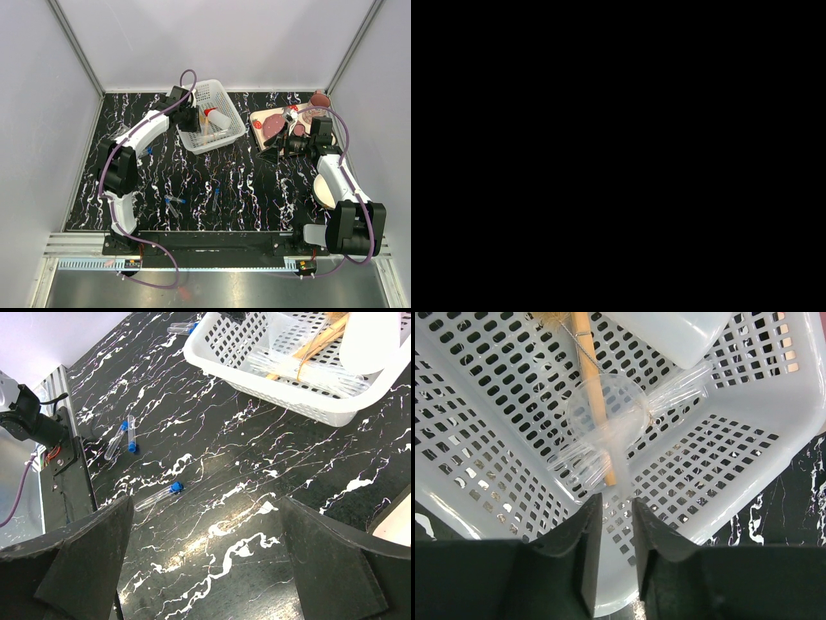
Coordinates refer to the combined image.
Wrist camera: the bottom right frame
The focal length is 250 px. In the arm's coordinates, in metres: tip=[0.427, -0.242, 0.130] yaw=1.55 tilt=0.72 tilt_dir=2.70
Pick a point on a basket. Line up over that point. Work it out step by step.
Basket: pixel (755, 466)
Spot straight below the gripper: (582, 466)
Offset right in the image ≈ 0.121 m
Offset up in the image ≈ 0.013 m
Image right, in the arm's axes = (cos(yaw), sin(yaw)) = (cos(1.55), sin(1.55)) = (0.021, 1.000)
Image up, in the arm's axes = (-sin(yaw), cos(yaw)) = (-1.000, 0.021)
Move = offset right × image right + offset up × image up = 0.121 × (0.021, 1.000) + 0.013 × (-1.000, 0.021) = (-0.010, 0.121) m
New position = tip + move = (0.427, -0.242) + (-0.010, 0.121) = (0.417, -0.121) m
Length of the move = √((-0.010)² + 0.121²) = 0.121 m
Lined up already (within 0.02 m)? 0.121 ≥ 0.02, so no
